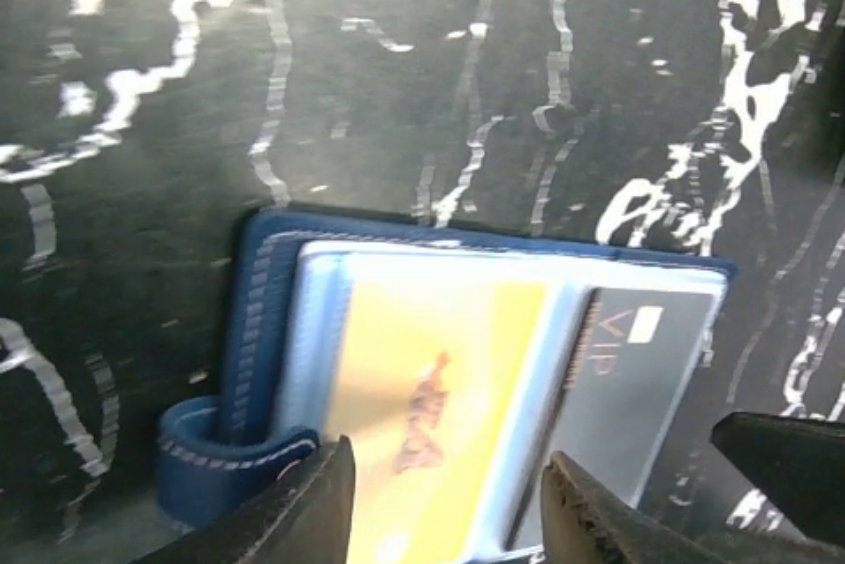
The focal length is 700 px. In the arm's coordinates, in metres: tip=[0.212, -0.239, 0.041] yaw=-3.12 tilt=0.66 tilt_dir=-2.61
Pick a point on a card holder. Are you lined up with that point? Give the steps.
Card holder: pixel (310, 368)
Spot straight below the gripper: (403, 422)
Offset right in the image: about -0.021 m
Offset up in the image: about 0.021 m
Image right, in the arm's axes = (cos(yaw), sin(yaw)) = (cos(-3.12), sin(-3.12)) = (-1.000, -0.022)
Image up, in the arm's axes = (-sin(yaw), cos(yaw)) = (0.022, -1.000)
Move = offset right * image right + offset up * image up = -0.021 * (-1.000, -0.022) + 0.021 * (0.022, -1.000) = (0.021, -0.021) m
New position = tip + move = (0.212, -0.239) + (0.021, -0.021) = (0.233, -0.260) m
Distance to move = sqrt(0.021^2 + (-0.021)^2) = 0.030 m
Lined up (within 0.02 m)? 0.030 >= 0.02, so no
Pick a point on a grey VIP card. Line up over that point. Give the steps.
Grey VIP card: pixel (631, 365)
Spot straight below the gripper: (403, 422)
Offset right in the image: about 0.077 m
Offset up in the image: about -0.011 m (measured in the arm's xy plane; from this camera angle, the point appears above the landing spot)
Image right, in the arm's axes = (cos(yaw), sin(yaw)) = (cos(-3.12), sin(-3.12)) = (-1.000, -0.022)
Image up, in the arm's axes = (-sin(yaw), cos(yaw)) = (0.022, -1.000)
Move = offset right * image right + offset up * image up = 0.077 * (-1.000, -0.022) + (-0.011) * (0.022, -1.000) = (-0.077, 0.009) m
New position = tip + move = (0.212, -0.239) + (-0.077, 0.009) = (0.135, -0.230) m
Distance to move = sqrt((-0.077)^2 + 0.009^2) = 0.078 m
Lined up to begin with (within 0.02 m)? 0.078 >= 0.02, so no
